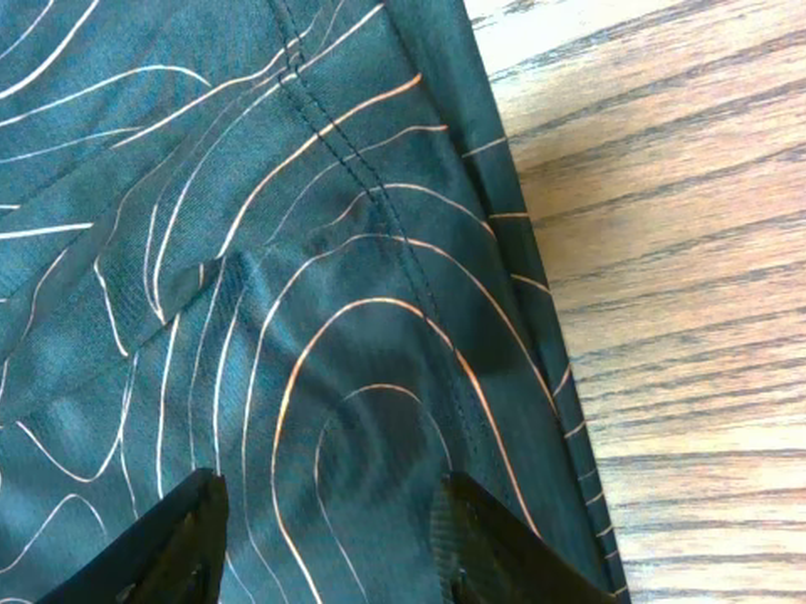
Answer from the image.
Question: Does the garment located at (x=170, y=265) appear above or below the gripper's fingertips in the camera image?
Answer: above

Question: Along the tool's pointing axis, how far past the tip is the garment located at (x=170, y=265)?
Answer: approximately 4.7 cm

